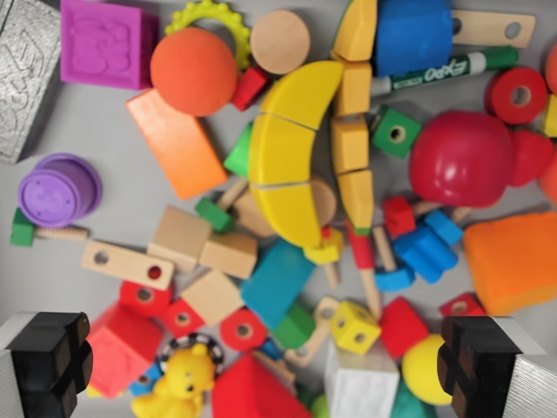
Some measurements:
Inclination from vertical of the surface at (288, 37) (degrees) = 89
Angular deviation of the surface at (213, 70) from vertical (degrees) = 55
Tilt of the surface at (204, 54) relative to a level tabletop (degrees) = 36
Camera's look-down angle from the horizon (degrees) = 72
